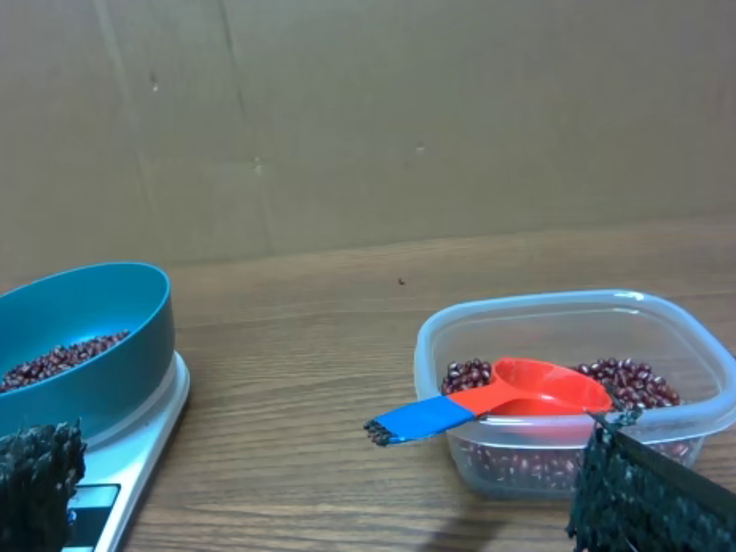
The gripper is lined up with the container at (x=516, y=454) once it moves 9.1 centimetres to the right and 12.2 centimetres down.
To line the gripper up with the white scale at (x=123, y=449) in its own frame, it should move 14.0 centimetres to the left and 18.2 centimetres down.
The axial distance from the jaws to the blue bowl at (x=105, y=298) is 30.3 centimetres.
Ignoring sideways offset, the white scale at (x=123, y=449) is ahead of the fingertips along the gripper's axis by 18.5 centimetres.
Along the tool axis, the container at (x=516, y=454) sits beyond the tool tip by 12.3 centimetres.
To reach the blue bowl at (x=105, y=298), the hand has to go left.
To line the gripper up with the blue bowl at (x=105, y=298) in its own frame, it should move 19.1 centimetres to the left and 13.2 centimetres down.
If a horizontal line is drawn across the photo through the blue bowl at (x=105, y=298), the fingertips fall below it.
